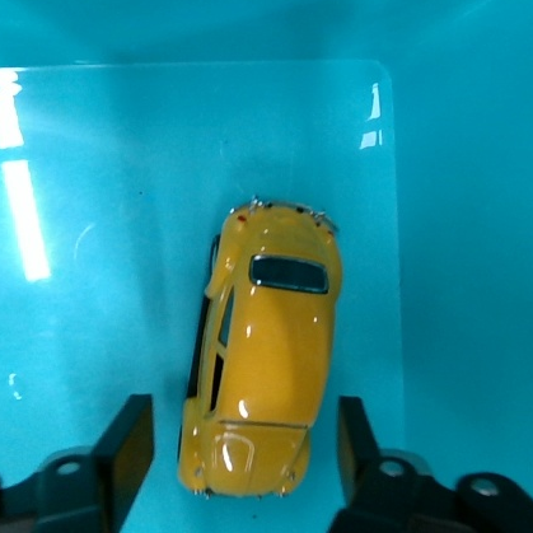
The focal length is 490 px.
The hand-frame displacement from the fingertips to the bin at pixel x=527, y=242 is 79 mm to the right, 62 mm up and 24 mm back.
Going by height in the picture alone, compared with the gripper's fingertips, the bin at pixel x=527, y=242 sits higher.
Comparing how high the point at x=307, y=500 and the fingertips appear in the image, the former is lower.
